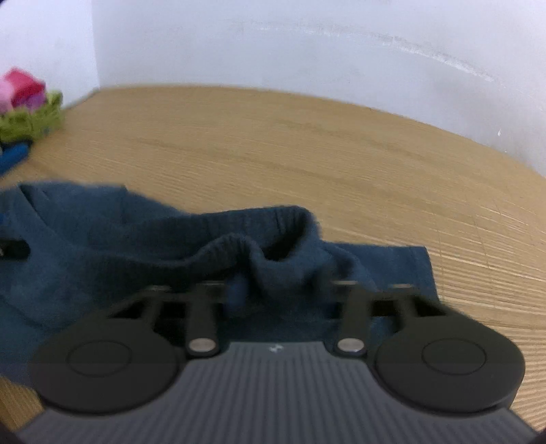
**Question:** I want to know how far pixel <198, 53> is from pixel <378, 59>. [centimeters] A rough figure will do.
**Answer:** 45

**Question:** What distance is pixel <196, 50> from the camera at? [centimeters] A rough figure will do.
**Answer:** 51

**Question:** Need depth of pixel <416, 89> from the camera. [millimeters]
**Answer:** 452

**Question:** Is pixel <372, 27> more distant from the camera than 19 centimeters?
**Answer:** yes

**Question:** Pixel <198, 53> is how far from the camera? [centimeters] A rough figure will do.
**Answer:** 52

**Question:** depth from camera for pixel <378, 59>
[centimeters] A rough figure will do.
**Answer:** 44

